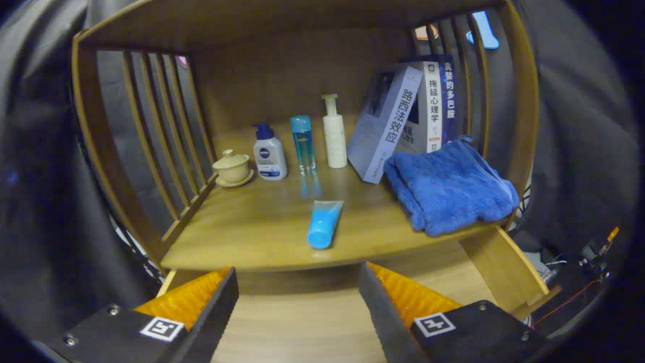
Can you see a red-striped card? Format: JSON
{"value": false}
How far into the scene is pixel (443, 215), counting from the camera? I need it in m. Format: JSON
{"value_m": 0.266}
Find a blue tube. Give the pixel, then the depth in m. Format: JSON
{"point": [324, 224], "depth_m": 0.291}
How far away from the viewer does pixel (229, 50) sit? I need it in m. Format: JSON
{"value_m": 0.437}
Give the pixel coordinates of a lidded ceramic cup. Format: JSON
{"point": [232, 168]}
